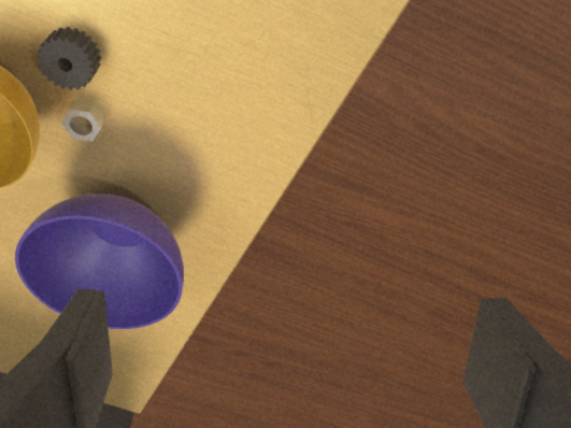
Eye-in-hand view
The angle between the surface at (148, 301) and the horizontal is 72°.
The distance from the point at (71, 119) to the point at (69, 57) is 56 mm.
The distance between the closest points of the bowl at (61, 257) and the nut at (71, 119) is 41 mm.
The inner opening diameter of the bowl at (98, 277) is 125 mm.
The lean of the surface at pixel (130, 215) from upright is 10°.
